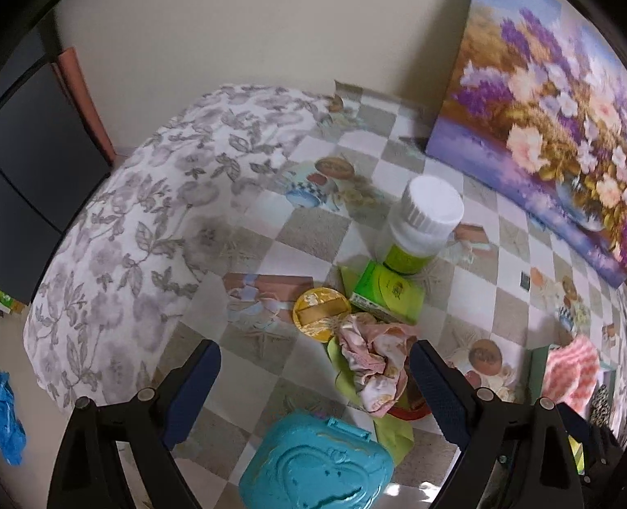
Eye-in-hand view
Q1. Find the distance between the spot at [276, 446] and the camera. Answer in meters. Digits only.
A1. 0.108

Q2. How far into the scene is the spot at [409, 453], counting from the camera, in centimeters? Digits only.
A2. 16.6

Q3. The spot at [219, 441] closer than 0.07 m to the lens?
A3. no

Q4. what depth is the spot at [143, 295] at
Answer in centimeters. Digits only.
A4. 23.3

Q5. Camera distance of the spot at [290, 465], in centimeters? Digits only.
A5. 10.1

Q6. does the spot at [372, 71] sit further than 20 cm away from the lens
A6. yes

